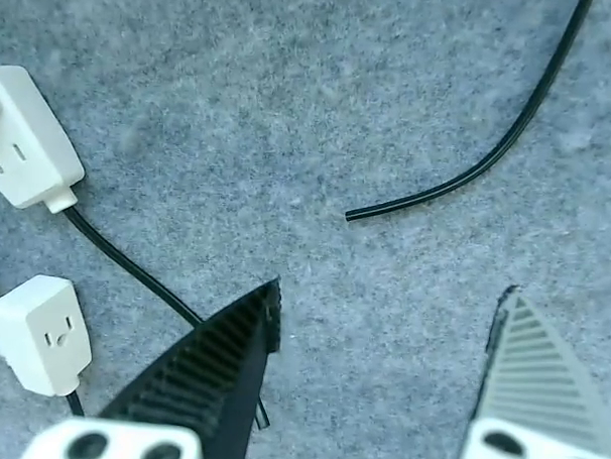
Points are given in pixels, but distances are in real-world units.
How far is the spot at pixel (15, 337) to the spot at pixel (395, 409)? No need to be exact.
16 cm
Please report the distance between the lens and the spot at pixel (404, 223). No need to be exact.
17 cm
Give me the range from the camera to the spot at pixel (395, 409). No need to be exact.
20 cm
